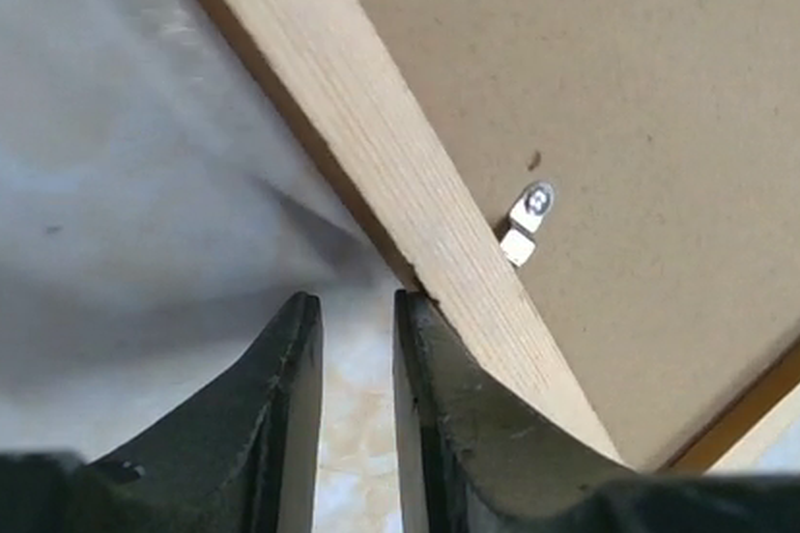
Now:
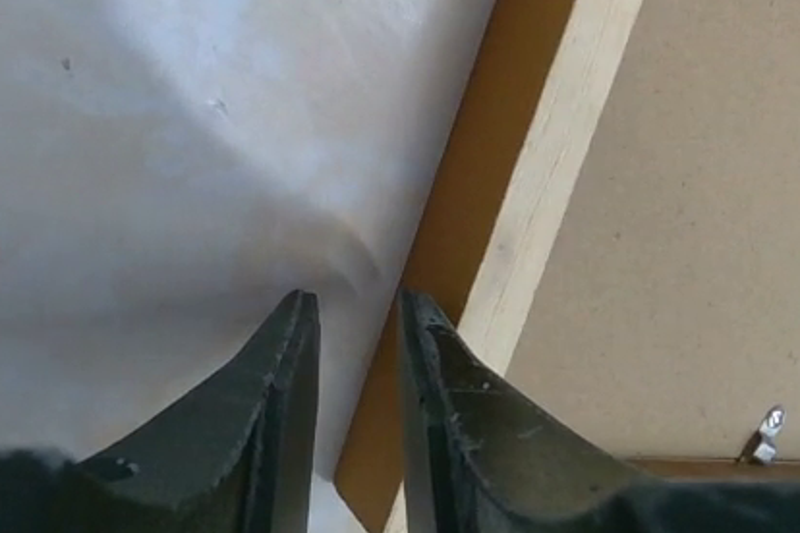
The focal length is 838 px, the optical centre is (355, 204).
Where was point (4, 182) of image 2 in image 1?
out of view
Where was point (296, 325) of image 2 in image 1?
on the gripper
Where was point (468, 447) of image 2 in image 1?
on the gripper
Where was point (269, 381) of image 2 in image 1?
on the gripper
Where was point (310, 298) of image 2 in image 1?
on the gripper
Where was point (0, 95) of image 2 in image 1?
out of view
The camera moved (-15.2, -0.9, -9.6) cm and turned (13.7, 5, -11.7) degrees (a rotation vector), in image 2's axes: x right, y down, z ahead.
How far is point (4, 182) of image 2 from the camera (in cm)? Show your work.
In image 1: out of view, so can't triangulate
Depth ~ 12.2 cm
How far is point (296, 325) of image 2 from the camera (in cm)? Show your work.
In image 1: it moves with the camera, so can't triangulate
Depth ~ 12.4 cm
